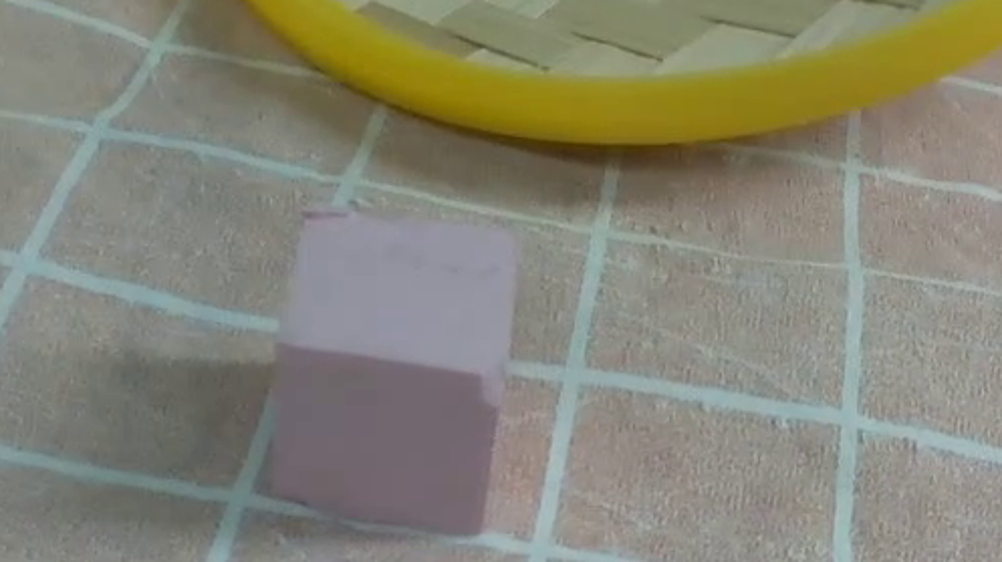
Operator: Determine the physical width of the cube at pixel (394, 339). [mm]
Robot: 33 millimetres
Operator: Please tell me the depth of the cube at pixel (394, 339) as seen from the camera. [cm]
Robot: 26.5 centimetres
